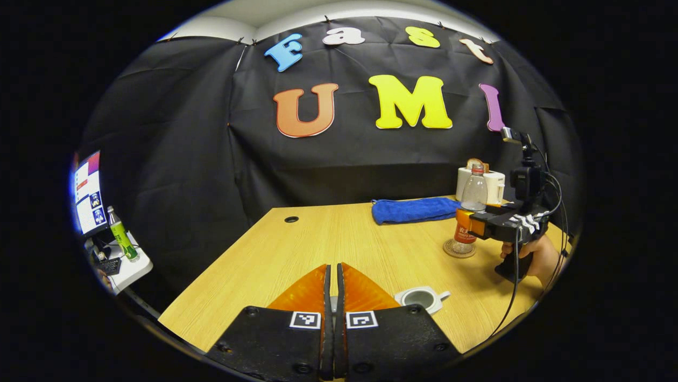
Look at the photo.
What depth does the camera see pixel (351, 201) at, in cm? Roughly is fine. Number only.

71

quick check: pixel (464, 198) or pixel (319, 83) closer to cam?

pixel (464, 198)

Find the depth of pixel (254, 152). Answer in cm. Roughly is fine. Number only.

72

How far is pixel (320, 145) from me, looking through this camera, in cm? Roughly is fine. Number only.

68

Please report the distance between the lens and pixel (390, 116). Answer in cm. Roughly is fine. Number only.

62

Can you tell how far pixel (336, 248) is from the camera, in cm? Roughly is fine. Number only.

39

